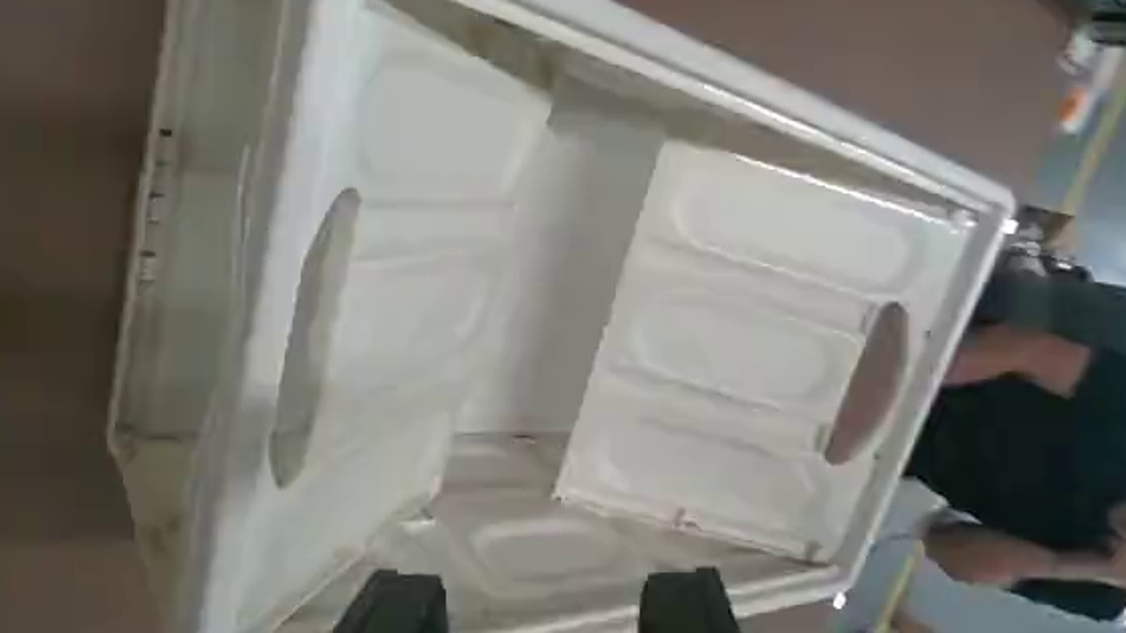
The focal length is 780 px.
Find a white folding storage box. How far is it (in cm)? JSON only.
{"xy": [531, 305], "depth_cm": 52.8}
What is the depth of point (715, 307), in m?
0.448
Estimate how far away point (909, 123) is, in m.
0.747
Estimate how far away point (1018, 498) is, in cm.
129.7
